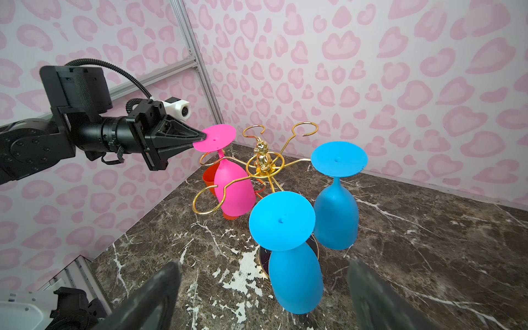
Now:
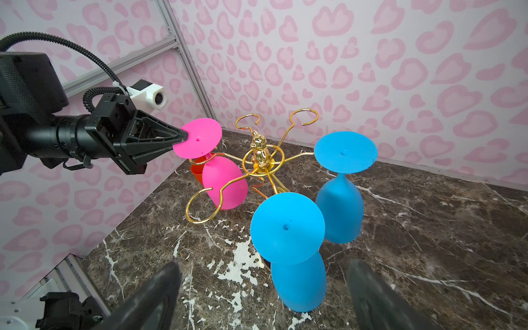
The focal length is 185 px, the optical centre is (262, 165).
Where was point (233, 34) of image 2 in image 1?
[248, 56]
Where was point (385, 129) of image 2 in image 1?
[392, 146]
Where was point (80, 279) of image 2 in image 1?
[87, 281]
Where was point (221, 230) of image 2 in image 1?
[228, 239]
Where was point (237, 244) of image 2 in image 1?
[243, 254]
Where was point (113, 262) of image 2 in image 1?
[120, 266]
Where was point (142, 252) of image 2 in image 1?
[149, 257]
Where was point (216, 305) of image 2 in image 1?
[220, 314]
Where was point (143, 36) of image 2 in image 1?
[167, 56]
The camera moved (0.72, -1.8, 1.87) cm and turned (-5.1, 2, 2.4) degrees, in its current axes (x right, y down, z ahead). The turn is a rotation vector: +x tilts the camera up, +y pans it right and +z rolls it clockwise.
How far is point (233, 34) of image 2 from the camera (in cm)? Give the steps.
Match in image 1: (248, 56)
Lens distortion: small, but non-square pixels can throw off triangulation
Depth by eye ≈ 63.3 cm
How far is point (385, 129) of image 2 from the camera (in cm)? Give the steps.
Match in image 1: (392, 146)
Lens distortion: small
With the camera's turn undone = (392, 146) rotated by (5.1, -2, -2.4) degrees = (383, 125)
Parallax in y = 125 - 129 = -4 px, too small to triangulate
Depth by eye ≈ 57.1 cm
